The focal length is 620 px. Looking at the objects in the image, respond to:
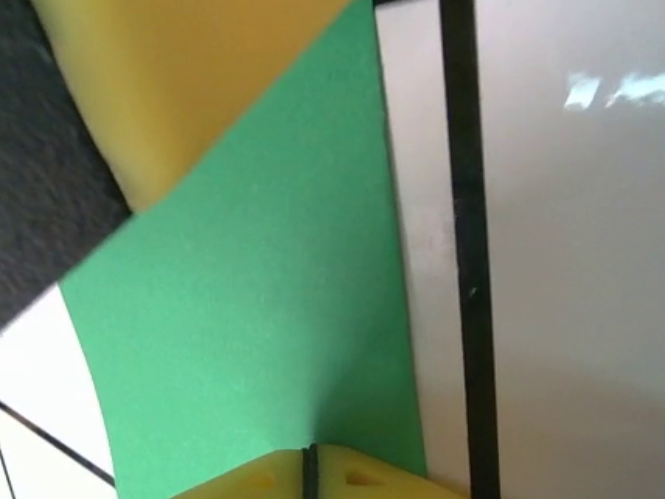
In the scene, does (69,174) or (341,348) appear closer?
(69,174)

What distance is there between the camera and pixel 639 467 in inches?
2.44

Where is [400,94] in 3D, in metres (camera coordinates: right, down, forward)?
(0.007, -0.017, 0.068)

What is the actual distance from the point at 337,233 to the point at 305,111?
0.63 inches

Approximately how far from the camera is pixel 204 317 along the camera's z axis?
0.340ft

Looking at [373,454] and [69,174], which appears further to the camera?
[373,454]

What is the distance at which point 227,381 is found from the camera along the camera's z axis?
105mm

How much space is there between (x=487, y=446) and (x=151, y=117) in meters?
0.055

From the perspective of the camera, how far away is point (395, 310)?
76 mm

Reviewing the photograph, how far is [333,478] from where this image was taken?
0.079 metres

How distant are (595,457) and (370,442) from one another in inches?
1.22

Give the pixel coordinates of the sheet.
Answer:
[252,297]

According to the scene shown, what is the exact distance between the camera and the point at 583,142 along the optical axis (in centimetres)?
5.7

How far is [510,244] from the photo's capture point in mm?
65

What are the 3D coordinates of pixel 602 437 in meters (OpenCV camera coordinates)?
(0.027, 0.019, 0.064)

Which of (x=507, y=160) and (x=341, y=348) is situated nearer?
(x=507, y=160)

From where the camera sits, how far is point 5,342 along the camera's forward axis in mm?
182
